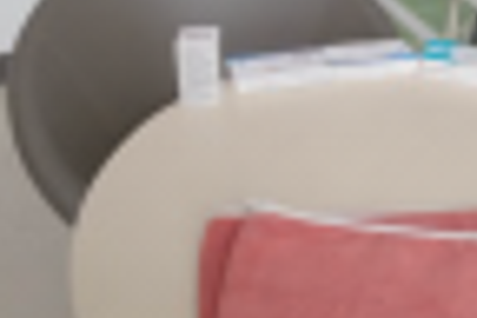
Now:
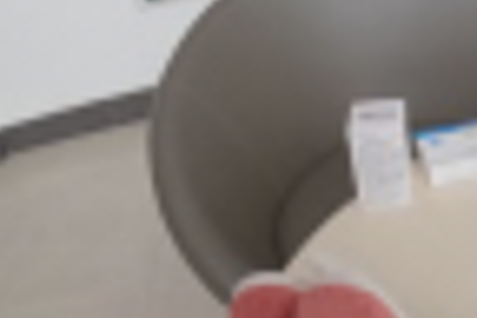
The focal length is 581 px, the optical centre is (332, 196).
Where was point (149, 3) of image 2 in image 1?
out of view
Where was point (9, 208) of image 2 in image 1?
out of view
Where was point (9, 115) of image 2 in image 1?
out of view
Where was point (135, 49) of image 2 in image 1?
out of view
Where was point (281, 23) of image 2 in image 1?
out of view
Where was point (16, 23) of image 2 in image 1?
out of view
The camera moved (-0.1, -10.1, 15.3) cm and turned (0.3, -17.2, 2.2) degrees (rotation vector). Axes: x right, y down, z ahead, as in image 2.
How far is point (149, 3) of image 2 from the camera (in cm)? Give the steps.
Match in image 1: out of view, so can't triangulate
Estimated depth ≈ 218.7 cm
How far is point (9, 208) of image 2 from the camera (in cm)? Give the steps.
Match in image 1: out of view, so can't triangulate
Estimated depth ≈ 212.4 cm
